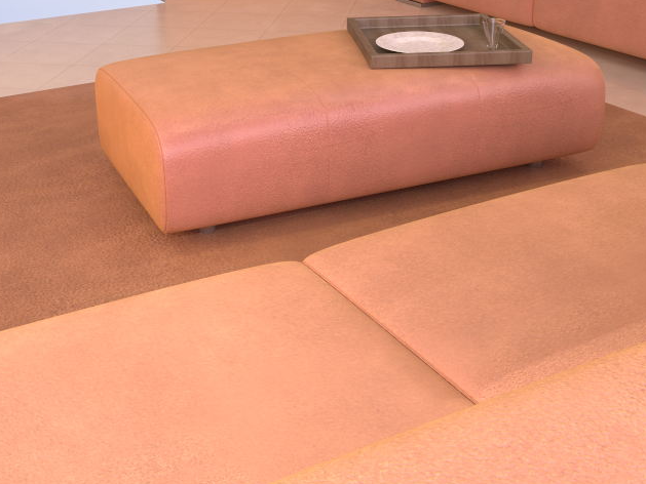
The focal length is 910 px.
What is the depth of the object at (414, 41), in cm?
252.1
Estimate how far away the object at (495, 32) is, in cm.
244.0
